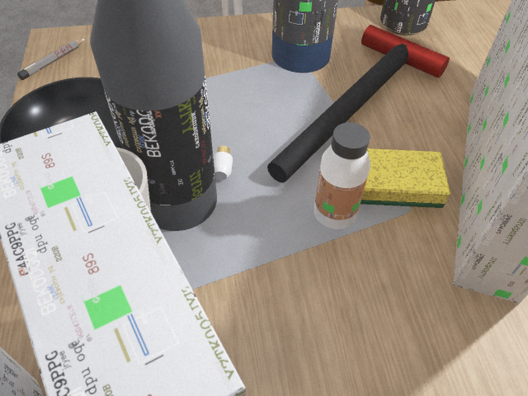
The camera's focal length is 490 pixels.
Q: Pixel 143,215 further away than the sponge located at 406,179?
A: No
Q: Is pixel 511,12 or the pencil located at 49,59 the nearer one?
A: Pixel 511,12
Q: Am I right that the hammer located at 357,96 is closer to the camera than pixel 409,21, or not?
A: Yes
Q: Determine whether pixel 58,138 is positioned at a distance of less than 10cm from the camera.
A: No
